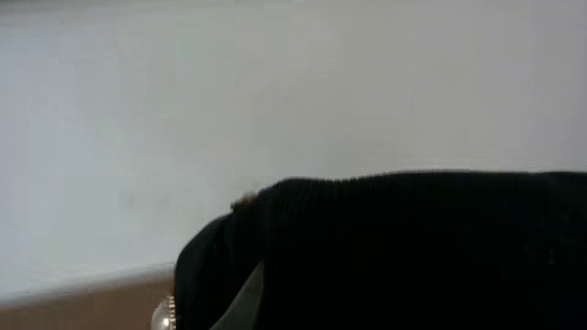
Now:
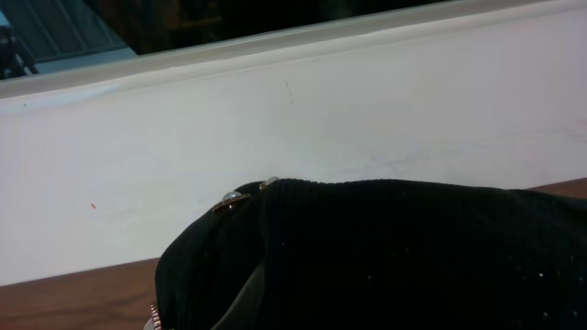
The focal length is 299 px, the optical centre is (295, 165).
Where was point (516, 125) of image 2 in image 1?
[472, 131]
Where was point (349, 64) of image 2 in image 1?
[241, 31]
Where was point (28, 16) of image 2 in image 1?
out of view
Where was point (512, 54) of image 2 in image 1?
[461, 34]
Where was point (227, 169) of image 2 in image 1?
[84, 177]
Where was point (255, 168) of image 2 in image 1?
[126, 177]
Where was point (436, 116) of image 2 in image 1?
[370, 114]
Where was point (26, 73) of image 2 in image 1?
out of view
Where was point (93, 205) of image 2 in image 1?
out of view
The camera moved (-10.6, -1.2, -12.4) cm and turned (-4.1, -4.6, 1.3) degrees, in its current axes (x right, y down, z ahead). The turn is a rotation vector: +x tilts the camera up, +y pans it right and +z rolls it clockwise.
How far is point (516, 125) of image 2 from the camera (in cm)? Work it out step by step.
Match in image 1: (472, 131)
Lens distortion: small
Without the rotation = (472, 131) rotated by (4.1, 4.6, -1.3) degrees = (507, 102)
Disparity in y = 102 − 125 = -23 px
Pixels from centre = 102 − 165 = -63 px
Depth = (focal length × move down − pixels from centre × move ahead) / disparity = (299 × (-1.2) − (-63) × (-12.4)) / (-23) = (-358.8 − 781.2) / (-23) = -1140 / (-23) = 49.6 cm
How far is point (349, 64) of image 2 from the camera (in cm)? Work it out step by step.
Match in image 1: (241, 31)
Lens distortion: small
Without the rotation = (241, 31) rotated by (4.1, 4.6, -1.3) degrees = (261, 7)
Disparity in x = 261 − 349 = -88 px
Pixels from centre = 261 − 295 = -34 px
Depth = (focal length × move right − pixels from centre × move ahead) / disparity = (299 × (-10.6) − (-34) × (-12.4)) / (-88) = (-3169.4 − 421.6) / (-88) = -3591 / (-88) = 40.8 cm
